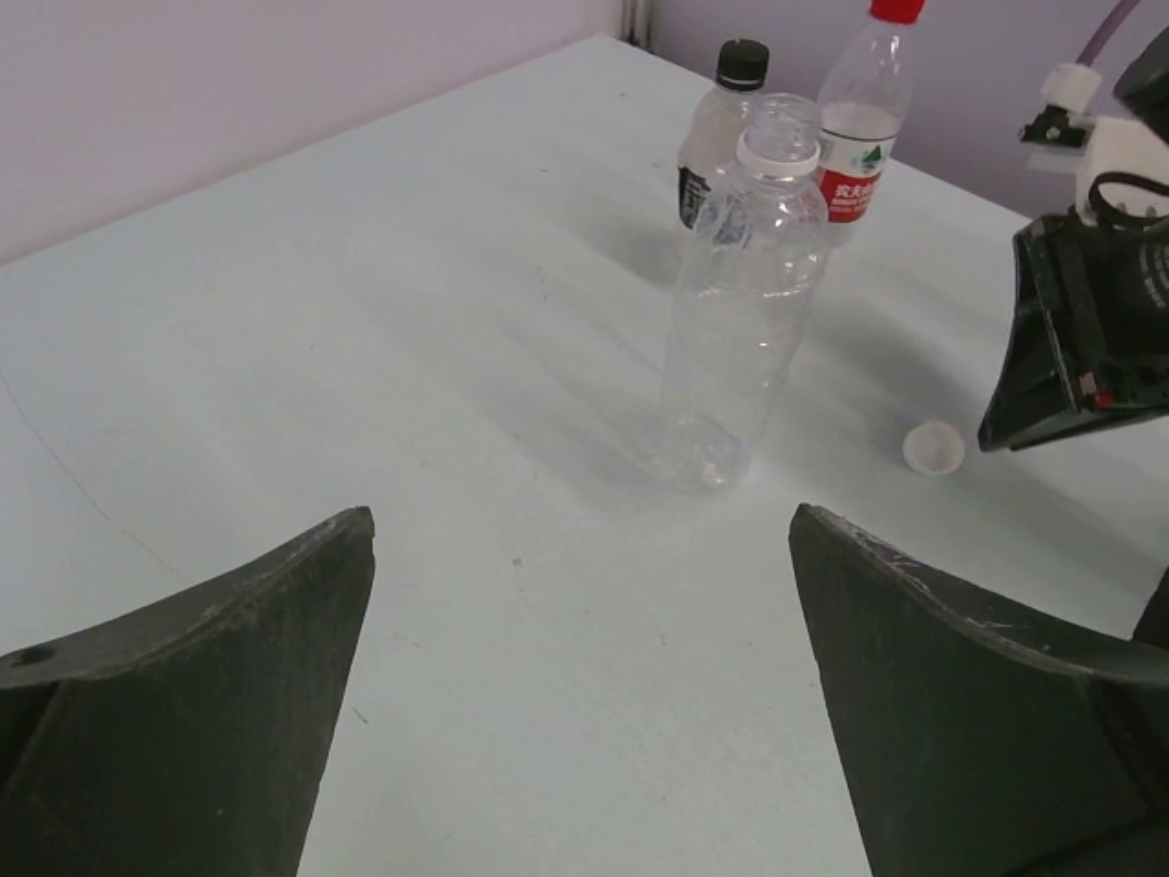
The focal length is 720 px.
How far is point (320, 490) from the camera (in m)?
0.400
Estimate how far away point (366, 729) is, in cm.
31.8
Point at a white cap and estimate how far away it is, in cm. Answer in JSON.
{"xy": [936, 448], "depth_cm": 42.8}
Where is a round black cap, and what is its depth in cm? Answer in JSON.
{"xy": [744, 59], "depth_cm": 41.6}
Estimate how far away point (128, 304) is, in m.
0.496
